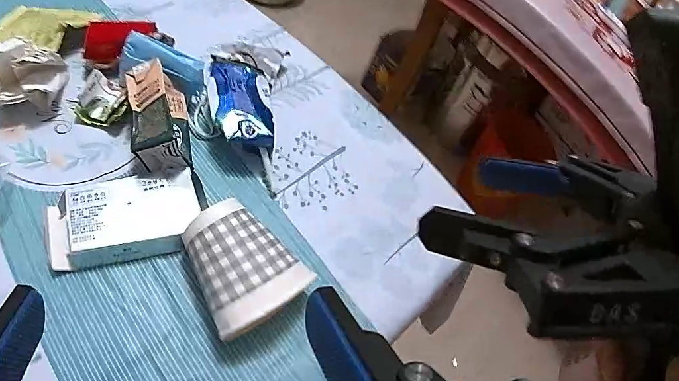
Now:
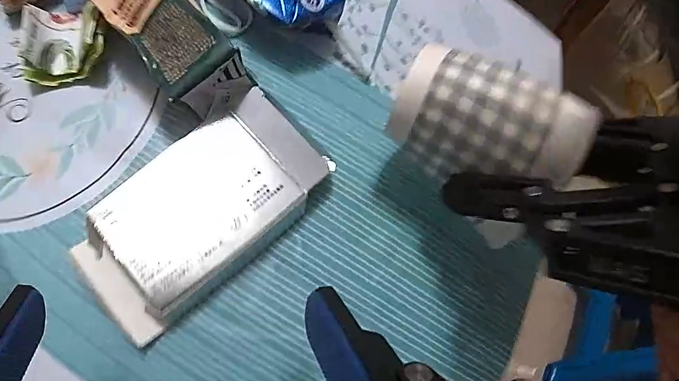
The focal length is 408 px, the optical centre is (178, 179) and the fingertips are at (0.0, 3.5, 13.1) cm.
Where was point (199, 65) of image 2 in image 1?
[154, 139]
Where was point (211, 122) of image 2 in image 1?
[155, 177]
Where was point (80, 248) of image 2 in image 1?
[53, 208]
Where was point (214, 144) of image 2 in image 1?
[146, 188]
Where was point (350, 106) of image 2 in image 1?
[250, 205]
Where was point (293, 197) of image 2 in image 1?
[172, 233]
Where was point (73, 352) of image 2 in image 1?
[17, 260]
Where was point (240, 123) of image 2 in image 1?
[168, 184]
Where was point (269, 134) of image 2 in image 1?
[180, 196]
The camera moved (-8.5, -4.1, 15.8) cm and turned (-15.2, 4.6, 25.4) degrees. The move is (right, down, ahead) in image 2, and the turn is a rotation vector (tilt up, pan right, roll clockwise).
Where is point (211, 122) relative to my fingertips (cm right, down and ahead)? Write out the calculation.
Same point in image 1: (155, 177)
Lens distortion: small
Corrected for the turn = (155, 177) rotated by (15.2, -4.6, -25.4) degrees = (99, 87)
Disparity in x = 99 - 211 = -112 px
Pixels from centre = 99 - 178 = -79 px
Depth = (focal length * move right - pixels from centre * move ahead) / disparity = (408 * (-8.5) - (-79) * 15.8) / (-112) = (-3468 - (-1248.2)) / (-112) = -2219.8 / (-112) = 19.8 cm
Right of the camera = (x - centre x) * depth / focal length = (211 - 178) * 19.8 / 408 = 1.6 cm
Down from the camera = (y - centre y) * depth / focal length = (122 - 179) * 19.8 / 408 = -2.8 cm
From the fingertips = (right, down, depth) - fingertips = (1.6, -2.8, 19.8) - (0.0, 3.5, 13.1) = (1.6, -6.3, 6.7) cm
Between the fingers? no
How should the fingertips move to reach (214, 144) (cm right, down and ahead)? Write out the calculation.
Same point in image 1: (146, 188)
Lens distortion: small
Corrected for the turn = (146, 188) rotated by (15.2, -4.6, -25.4) degrees = (95, 102)
Disparity in x = 95 - 214 = -119 px
Pixels from centre = 95 - 178 = -83 px
Depth = (focal length * move right - pixels from centre * move ahead) / disparity = (408 * (-8.5) - (-83) * 15.8) / (-119) = (-3468 - (-1311.4)) / (-119) = -2156.6 / (-119) = 18.1 cm
Right of the camera = (x - centre x) * depth / focal length = (214 - 178) * 18.1 / 408 = 1.6 cm
Down from the camera = (y - centre y) * depth / focal length = (144 - 179) * 18.1 / 408 = -1.6 cm
From the fingertips = (right, down, depth) - fingertips = (1.6, -1.6, 18.1) - (0.0, 3.5, 13.1) = (1.6, -5.1, 5.0) cm
Between the fingers? no
